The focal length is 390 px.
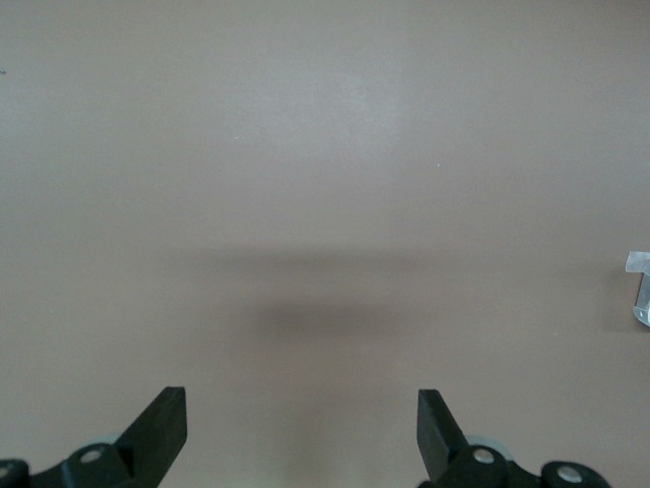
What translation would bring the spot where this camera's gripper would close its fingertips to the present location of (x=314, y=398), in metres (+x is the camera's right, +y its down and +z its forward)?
(-0.011, 0.169, 0.444)

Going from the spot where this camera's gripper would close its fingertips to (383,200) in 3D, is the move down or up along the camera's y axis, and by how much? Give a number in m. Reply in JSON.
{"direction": "up", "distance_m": 0.128}

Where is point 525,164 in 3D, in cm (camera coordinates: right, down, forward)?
(27.2, -11.6, 53.9)

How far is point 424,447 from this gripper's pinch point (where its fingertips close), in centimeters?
5.1

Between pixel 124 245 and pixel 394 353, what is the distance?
42.7 centimetres

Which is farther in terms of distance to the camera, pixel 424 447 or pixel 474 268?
pixel 474 268

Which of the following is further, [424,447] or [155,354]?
[155,354]

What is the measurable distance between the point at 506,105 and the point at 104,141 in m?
0.547

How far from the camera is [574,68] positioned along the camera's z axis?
51.4 centimetres

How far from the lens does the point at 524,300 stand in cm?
57.7

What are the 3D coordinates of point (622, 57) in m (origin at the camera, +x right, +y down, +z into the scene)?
(0.384, -0.249, 0.511)

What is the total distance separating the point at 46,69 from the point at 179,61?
6.98 inches

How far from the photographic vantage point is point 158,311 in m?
0.583

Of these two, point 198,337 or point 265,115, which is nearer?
point 265,115

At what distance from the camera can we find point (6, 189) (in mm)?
548

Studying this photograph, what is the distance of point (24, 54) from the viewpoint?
513 mm

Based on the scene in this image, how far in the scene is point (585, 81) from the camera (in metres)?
0.517

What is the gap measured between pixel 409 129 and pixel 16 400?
28.41 inches

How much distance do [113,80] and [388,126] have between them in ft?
1.221

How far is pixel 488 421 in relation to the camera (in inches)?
24.25

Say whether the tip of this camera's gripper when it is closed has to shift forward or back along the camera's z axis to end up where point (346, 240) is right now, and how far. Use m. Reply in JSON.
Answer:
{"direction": "forward", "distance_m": 0.396}

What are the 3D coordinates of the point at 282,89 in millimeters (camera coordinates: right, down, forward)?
(-60, -210, 521)

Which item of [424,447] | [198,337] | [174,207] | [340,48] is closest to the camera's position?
[424,447]

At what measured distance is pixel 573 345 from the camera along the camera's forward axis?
1.937 feet

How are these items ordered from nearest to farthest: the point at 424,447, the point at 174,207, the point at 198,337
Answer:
the point at 424,447 → the point at 174,207 → the point at 198,337

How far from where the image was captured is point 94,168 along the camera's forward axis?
54.2 cm

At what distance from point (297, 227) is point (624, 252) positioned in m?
0.472
